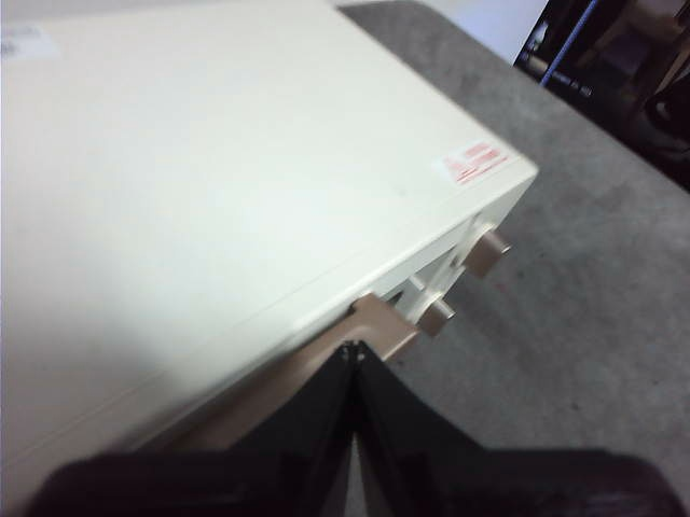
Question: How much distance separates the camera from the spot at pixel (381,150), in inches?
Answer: approximately 10in

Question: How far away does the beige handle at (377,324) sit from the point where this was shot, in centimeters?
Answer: approximately 20cm

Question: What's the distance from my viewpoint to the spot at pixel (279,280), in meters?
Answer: approximately 0.19m

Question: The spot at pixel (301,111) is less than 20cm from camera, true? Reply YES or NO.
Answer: NO

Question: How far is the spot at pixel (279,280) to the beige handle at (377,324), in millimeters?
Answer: approximately 44mm

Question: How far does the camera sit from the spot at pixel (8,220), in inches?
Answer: approximately 7in

